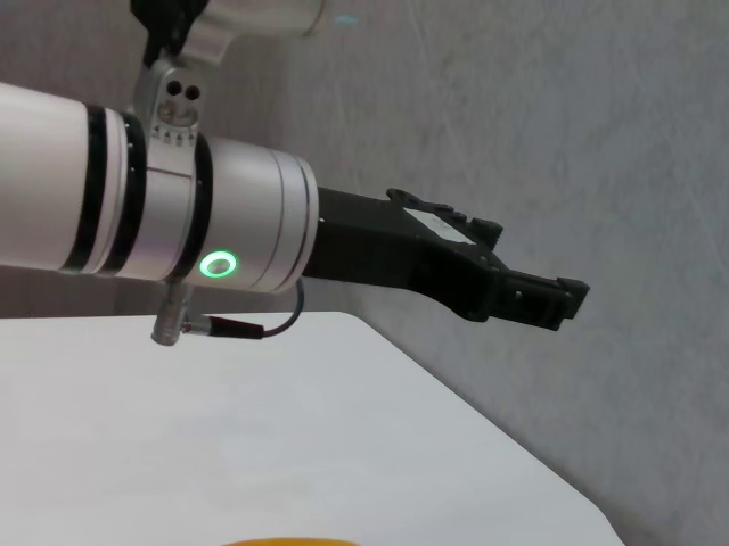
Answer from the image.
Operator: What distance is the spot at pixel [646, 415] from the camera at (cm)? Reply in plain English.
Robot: 61.6cm, roughly.
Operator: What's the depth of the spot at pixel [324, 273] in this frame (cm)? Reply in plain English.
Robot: Approximately 30.0cm.
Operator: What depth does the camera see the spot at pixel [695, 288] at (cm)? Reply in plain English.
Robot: I'd say 58.0cm.
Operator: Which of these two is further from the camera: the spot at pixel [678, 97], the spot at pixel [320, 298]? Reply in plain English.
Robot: The spot at pixel [320, 298].
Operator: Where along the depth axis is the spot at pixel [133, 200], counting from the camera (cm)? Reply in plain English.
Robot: Looks like 23.9cm.
